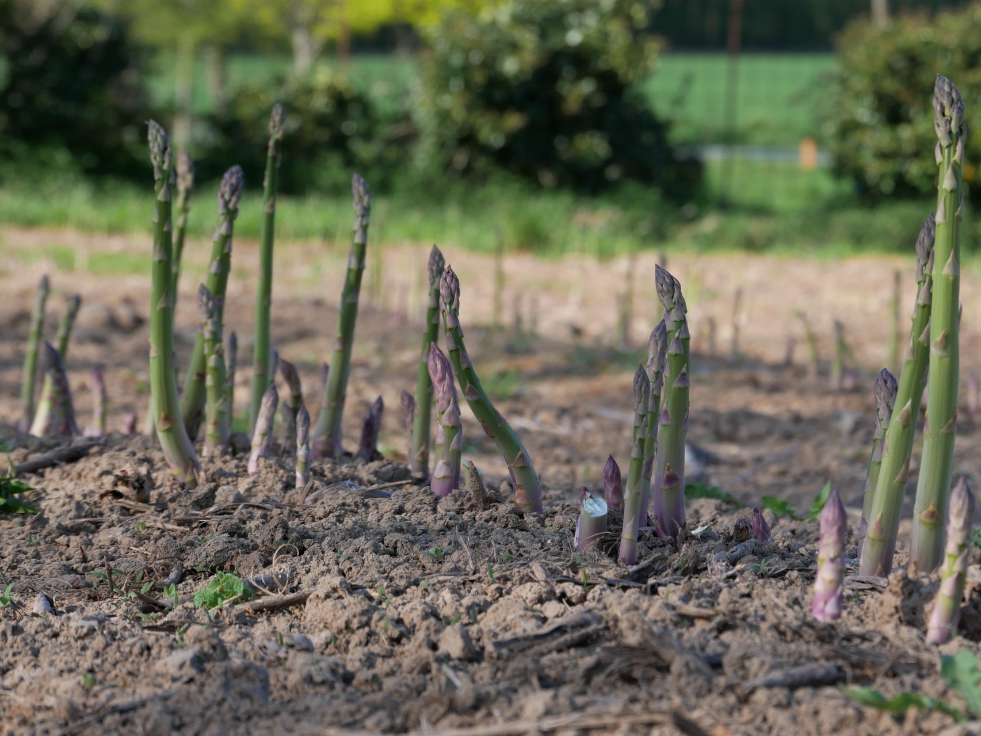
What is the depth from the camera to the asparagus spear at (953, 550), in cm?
358.0
